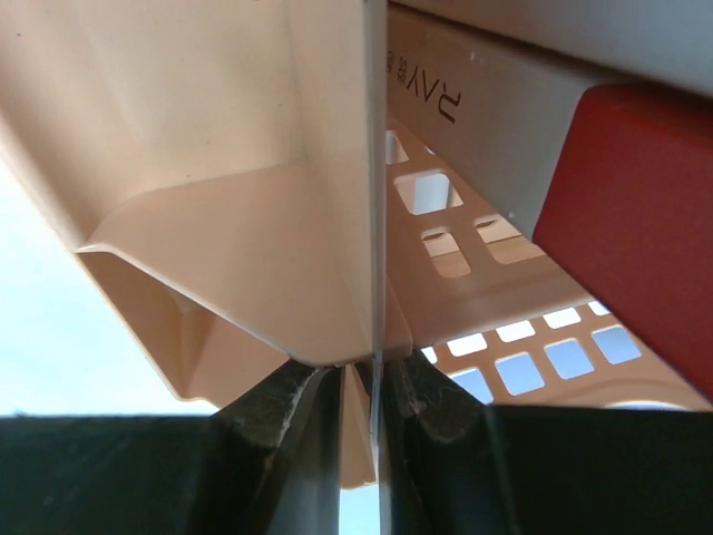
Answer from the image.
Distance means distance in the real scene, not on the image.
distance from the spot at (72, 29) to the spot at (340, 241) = 7 centimetres.
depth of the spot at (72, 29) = 11 centimetres.
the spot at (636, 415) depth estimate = 3 centimetres.
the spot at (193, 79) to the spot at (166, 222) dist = 4 centimetres.
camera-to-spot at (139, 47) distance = 11 centimetres.
